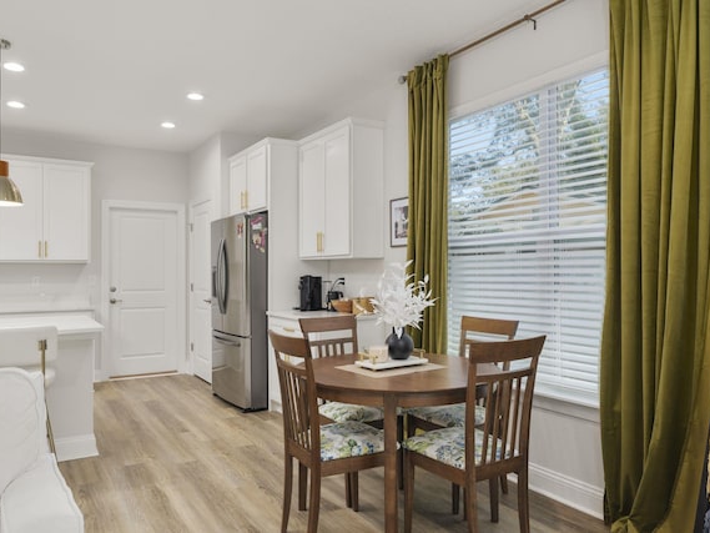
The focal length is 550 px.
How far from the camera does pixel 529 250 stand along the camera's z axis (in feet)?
10.6

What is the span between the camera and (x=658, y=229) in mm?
2470

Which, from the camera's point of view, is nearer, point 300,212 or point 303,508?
point 303,508

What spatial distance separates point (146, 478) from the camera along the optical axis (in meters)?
3.30

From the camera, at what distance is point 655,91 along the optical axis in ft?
8.01

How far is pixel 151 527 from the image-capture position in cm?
266

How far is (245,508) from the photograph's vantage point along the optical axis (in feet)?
9.46

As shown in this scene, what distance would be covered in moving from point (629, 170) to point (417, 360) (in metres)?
1.34

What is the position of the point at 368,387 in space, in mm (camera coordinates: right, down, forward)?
(56, 497, 2267)

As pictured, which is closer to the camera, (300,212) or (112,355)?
(300,212)

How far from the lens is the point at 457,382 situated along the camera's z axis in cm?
237

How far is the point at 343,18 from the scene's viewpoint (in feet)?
10.7

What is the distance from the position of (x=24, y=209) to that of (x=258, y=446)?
12.1 feet

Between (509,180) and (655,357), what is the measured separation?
136 centimetres

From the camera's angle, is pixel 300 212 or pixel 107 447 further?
pixel 300 212

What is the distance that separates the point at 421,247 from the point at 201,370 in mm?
3599

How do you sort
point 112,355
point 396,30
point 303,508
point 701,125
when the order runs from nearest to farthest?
point 701,125 < point 303,508 < point 396,30 < point 112,355

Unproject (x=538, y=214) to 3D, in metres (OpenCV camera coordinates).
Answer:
(1.06, -0.30, 3.20)

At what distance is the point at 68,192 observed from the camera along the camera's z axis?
581cm

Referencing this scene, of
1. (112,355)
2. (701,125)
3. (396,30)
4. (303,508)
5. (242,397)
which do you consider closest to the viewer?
(701,125)

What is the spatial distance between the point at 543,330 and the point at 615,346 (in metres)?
0.56

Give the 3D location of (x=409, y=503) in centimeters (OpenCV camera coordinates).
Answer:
(24, 106, 247)

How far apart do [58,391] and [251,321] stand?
1.65 metres
